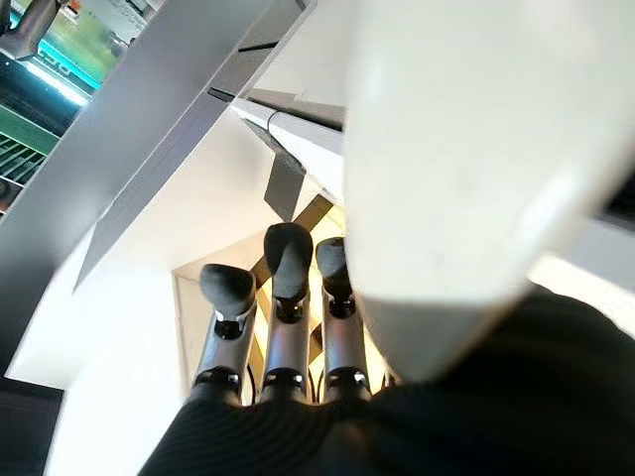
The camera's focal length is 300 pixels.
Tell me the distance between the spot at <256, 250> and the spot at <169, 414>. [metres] 0.710 m
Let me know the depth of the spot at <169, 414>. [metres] 0.770 m
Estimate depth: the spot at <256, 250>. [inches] 53.0 in
